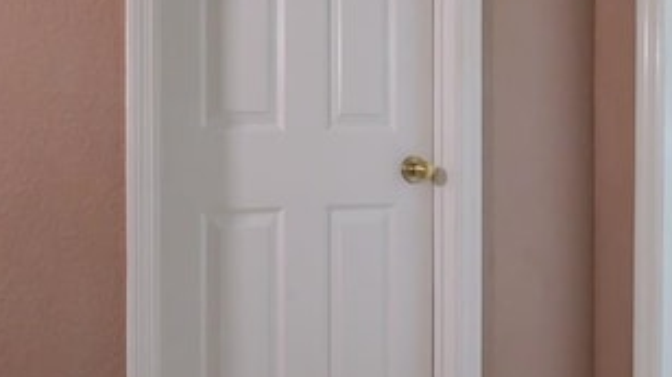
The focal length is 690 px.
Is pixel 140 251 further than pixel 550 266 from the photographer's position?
No

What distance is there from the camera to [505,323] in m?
1.75

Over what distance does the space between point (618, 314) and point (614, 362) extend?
0.42 ft

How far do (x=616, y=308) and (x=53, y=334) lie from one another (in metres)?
1.35

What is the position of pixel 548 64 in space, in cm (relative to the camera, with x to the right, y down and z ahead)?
(56, -33, 178)

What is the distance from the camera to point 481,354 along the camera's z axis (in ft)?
5.63

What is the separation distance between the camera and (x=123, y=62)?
4.62 feet

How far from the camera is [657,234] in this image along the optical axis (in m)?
1.65

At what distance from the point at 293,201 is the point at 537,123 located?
68 cm

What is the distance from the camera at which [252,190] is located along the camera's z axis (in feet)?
5.14

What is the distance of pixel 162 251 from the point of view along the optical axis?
1.47 metres

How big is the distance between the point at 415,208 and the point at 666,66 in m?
0.70

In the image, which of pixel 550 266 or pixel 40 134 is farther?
pixel 550 266

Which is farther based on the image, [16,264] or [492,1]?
[492,1]

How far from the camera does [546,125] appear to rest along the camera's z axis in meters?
1.78

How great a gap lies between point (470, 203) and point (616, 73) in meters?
0.53

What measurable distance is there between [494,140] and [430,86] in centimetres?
21

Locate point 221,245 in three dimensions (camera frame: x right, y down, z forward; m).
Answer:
(-0.25, 0.13, 1.55)

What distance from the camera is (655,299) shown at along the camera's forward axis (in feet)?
5.44

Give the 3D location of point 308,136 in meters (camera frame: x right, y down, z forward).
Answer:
(-0.06, -0.12, 1.61)

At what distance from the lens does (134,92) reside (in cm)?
141
